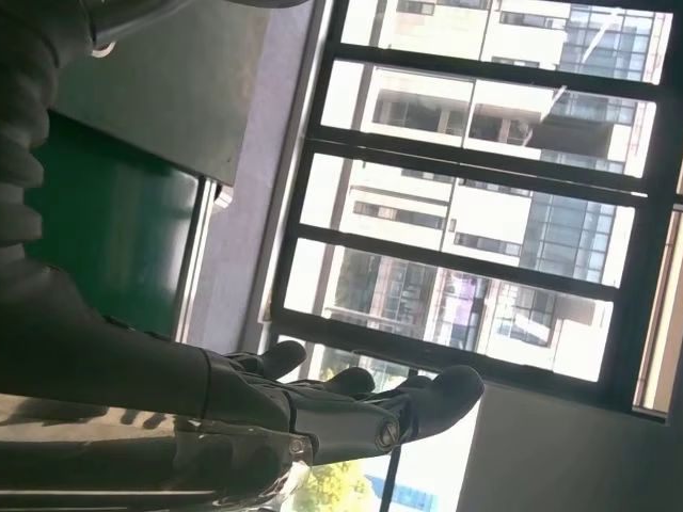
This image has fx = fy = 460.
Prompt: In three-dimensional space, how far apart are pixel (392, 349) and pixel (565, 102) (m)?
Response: approx. 1.87 meters

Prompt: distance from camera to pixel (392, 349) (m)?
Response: approx. 2.87 meters

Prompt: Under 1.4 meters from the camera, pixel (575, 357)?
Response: no

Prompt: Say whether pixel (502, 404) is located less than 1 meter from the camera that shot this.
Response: no

